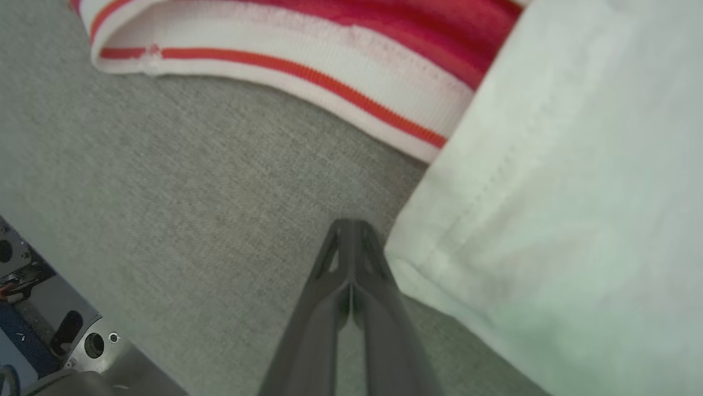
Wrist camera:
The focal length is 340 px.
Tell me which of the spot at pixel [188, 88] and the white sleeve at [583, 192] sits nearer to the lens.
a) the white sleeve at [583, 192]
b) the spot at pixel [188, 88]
a
